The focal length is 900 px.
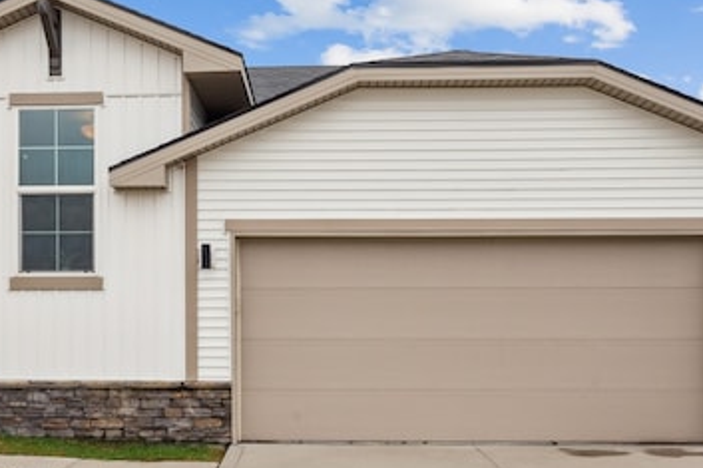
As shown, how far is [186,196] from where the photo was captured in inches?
382

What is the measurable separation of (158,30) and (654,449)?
6.91 metres

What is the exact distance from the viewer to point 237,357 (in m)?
9.80

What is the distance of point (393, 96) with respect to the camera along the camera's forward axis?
9911mm

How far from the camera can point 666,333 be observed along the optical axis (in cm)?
1021

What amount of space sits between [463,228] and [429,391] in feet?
5.93

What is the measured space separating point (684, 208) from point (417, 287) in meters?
2.96

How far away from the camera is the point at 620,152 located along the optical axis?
10052 millimetres

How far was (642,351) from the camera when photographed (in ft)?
33.4

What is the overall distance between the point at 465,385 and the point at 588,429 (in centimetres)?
139

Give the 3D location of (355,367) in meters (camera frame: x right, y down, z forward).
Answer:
(0.03, 1.44, 9.94)

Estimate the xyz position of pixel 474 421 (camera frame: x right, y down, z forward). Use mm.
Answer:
(1314, 2014, 10057)

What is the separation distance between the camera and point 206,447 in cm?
953

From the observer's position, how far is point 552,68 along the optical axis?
32.1 feet

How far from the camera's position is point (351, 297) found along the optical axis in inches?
393

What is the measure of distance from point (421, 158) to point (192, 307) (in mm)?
2975

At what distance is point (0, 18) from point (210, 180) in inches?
117

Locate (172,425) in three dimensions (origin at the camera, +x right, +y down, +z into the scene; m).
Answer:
(-1.93, 2.06, 9.67)
